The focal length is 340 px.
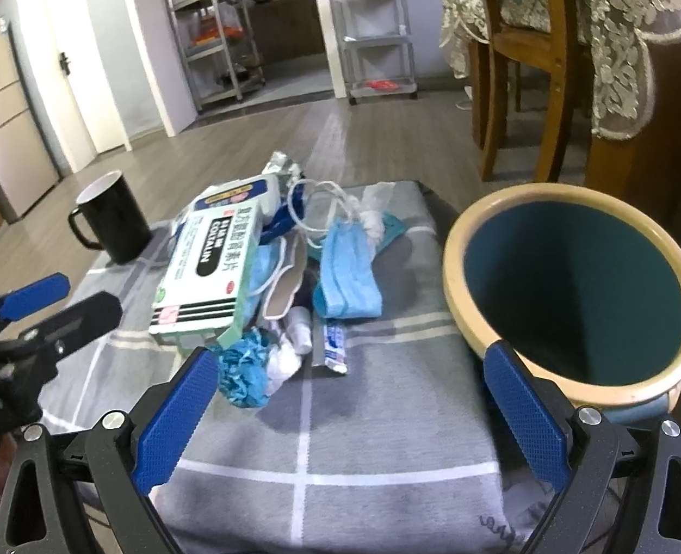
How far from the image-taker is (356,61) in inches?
57.58

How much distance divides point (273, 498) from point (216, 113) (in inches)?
91.56

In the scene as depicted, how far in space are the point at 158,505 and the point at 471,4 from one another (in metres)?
1.078

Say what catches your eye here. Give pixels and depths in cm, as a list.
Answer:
- small white bottle (301, 328): 25.5 cm
- round waste bin (461, 244): 27.3 cm
- folded blue face mask (347, 276): 26.5 cm
- flattened tube (333, 344): 25.2 cm

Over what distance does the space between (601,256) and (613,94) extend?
0.198 m

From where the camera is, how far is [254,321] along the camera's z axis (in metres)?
0.235

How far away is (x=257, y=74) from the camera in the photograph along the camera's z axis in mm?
2333

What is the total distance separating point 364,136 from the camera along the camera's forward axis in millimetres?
1152

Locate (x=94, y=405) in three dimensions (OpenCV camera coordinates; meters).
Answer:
(-0.244, 0.132, 0.249)

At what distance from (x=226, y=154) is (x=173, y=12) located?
4.778 ft

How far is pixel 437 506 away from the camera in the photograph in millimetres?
161

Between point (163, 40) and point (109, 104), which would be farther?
point (109, 104)

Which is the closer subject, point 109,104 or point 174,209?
point 174,209

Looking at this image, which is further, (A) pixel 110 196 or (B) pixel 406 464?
(A) pixel 110 196

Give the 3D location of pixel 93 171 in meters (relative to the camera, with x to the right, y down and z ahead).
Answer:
(-1.826, -0.731, 1.881)

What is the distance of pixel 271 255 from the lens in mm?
264

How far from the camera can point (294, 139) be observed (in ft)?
4.154

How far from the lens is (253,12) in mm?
2581
